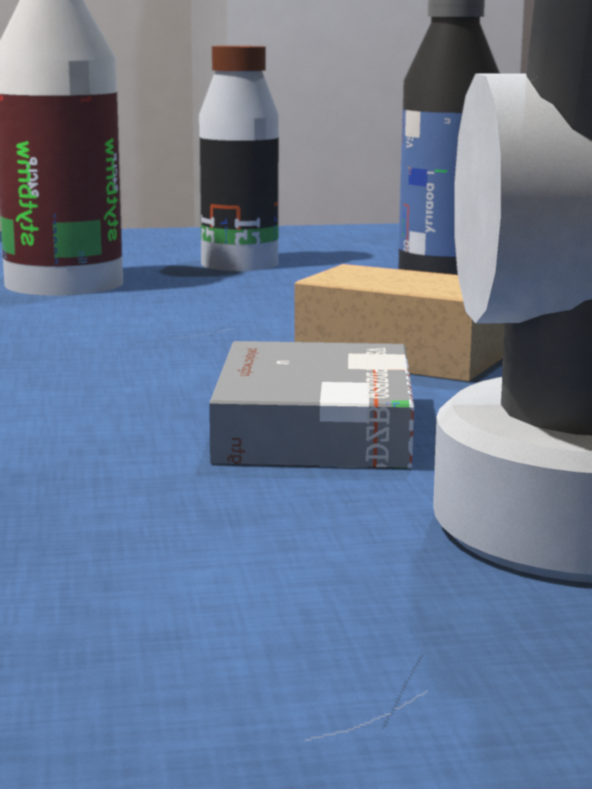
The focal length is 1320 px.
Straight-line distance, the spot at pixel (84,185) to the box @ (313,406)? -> about 29.4 cm
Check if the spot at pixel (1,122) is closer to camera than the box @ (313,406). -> no
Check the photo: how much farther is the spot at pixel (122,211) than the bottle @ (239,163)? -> about 256.0 cm
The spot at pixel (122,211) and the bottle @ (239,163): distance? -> about 261.2 cm
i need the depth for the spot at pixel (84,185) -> about 66.4 cm
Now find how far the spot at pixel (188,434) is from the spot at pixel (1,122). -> about 28.0 cm
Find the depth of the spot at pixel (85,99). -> about 65.4 cm
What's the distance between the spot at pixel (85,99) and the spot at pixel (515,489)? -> about 39.6 cm
